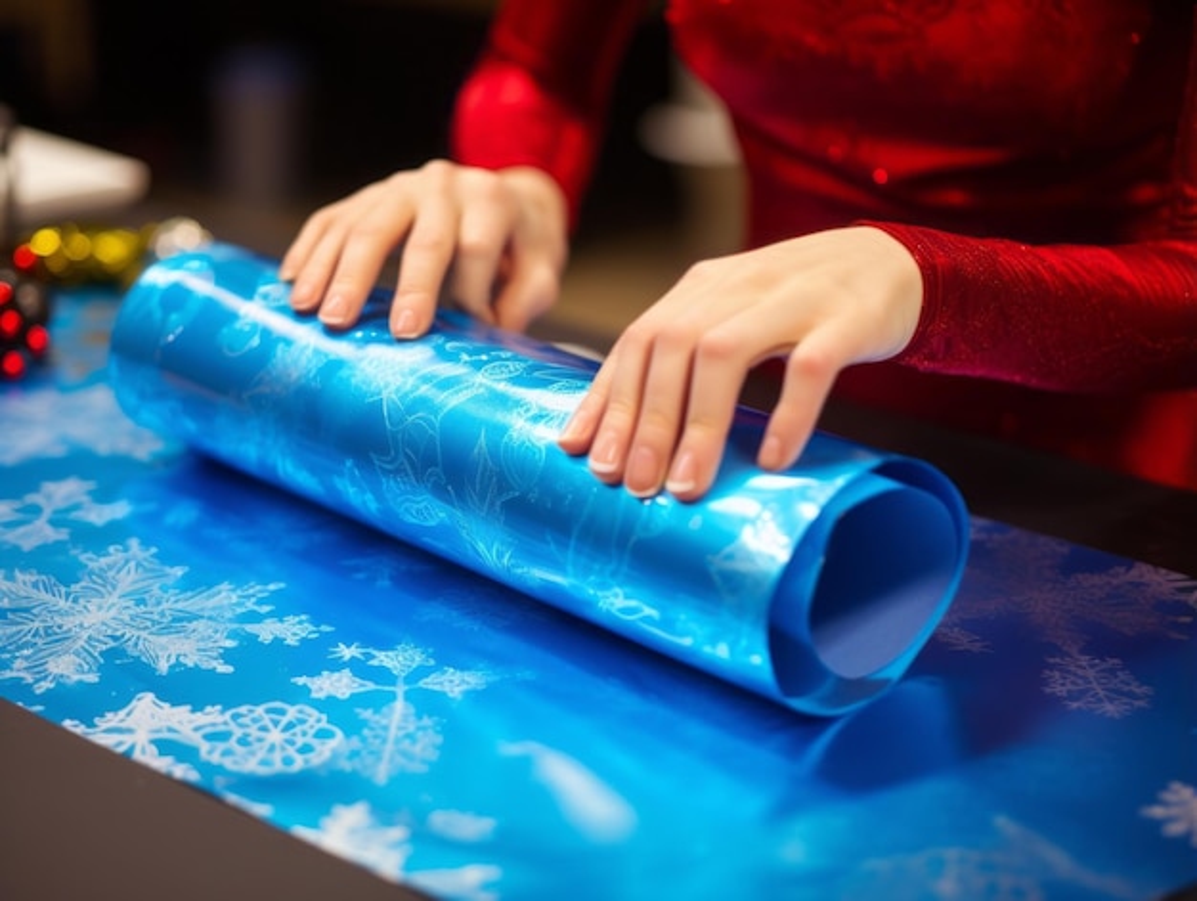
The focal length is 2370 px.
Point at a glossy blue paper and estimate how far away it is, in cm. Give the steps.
Pixel: (542, 509)
Edge pixels: (117, 326), (932, 624)
Span in the image = √((932 − 117)² + (624 − 326)²) = 868 px
True span ≈ 36.0 cm
Distance from the camera = focal length × true span / span in the image = 2370 × 36.0 / 868 = 98.3 cm
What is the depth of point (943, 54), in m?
1.230
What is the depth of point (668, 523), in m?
0.932
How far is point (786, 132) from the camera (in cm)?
134.4
